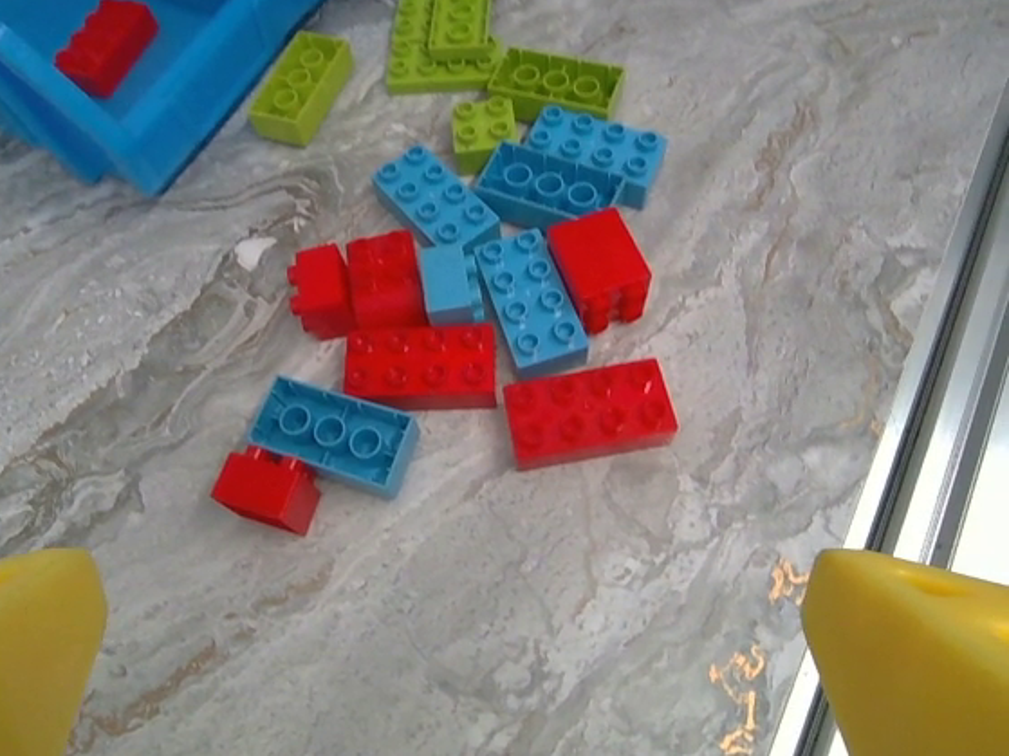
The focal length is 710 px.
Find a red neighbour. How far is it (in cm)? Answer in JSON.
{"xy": [598, 412], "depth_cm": 27.9}
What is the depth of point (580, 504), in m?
0.28
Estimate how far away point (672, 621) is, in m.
0.26
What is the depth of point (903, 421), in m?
0.28
